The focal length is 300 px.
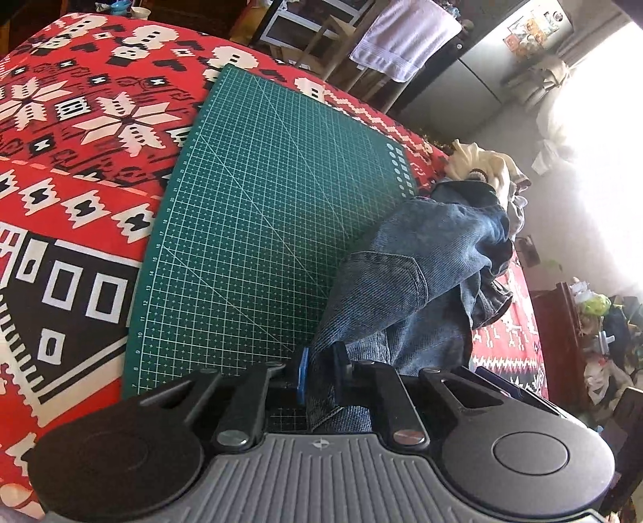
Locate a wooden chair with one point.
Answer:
[321,44]

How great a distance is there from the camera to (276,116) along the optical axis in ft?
0.96

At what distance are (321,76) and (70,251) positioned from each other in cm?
111.2

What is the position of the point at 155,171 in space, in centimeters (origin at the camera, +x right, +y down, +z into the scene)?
(-12.8, -8.5, 19.5)

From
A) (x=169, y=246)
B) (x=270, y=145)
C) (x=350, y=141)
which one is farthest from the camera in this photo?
(x=350, y=141)

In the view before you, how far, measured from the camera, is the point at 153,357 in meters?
0.15

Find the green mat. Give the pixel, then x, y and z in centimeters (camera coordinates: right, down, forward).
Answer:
[257,209], at (-5.1, -5.7, 23.1)

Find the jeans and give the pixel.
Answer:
(422,277)

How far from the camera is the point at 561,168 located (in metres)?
1.18

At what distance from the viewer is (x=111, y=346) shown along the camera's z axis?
0.455 ft

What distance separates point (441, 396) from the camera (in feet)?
0.25

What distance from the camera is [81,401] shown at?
116mm

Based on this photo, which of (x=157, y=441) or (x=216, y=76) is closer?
(x=157, y=441)

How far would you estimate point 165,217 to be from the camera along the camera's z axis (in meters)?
0.18

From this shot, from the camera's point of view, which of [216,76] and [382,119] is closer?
[216,76]

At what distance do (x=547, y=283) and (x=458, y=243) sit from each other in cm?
152.5

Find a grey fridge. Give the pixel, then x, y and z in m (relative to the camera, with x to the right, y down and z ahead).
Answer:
(502,60), at (1.059, -1.295, 1.146)

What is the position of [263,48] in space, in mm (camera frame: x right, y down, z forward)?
(-310, -1250, 1223)

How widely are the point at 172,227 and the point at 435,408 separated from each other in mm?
188

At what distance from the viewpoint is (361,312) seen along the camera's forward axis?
0.17 metres

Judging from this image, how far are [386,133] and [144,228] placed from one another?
1.283 feet
